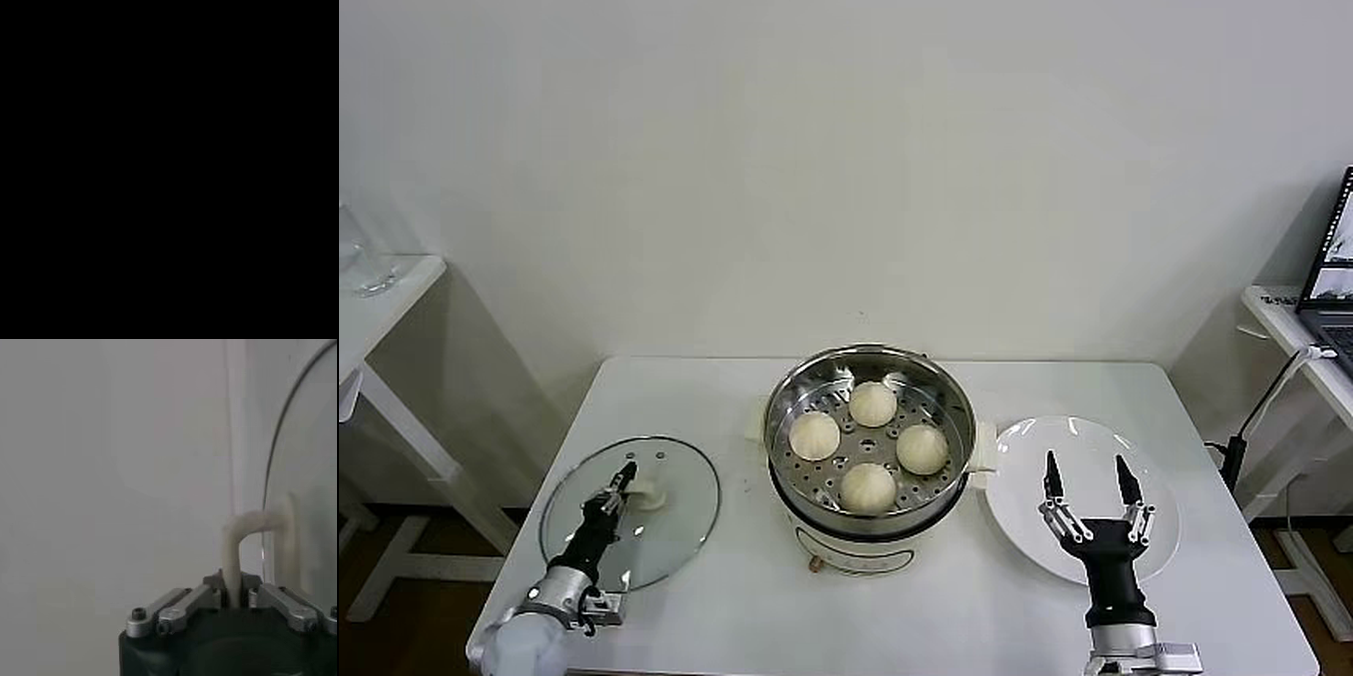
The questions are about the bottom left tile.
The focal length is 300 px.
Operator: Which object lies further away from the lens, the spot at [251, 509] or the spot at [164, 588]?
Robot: Of the two, the spot at [251, 509] and the spot at [164, 588], the farther is the spot at [164, 588].
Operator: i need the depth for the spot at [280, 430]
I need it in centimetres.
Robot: Seen from the camera, the spot at [280, 430] lies at a depth of 28.9 cm.
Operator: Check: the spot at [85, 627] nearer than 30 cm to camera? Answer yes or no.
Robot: no
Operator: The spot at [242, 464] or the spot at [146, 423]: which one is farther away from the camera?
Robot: Of the pair the spot at [242, 464] and the spot at [146, 423], the one farther out is the spot at [146, 423].
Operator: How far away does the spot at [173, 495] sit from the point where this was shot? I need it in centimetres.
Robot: The spot at [173, 495] has a depth from the camera of 53.1 cm.
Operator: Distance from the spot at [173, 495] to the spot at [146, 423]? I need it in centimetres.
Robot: The segment joining the spot at [146, 423] and the spot at [173, 495] has a length of 13.3 cm.
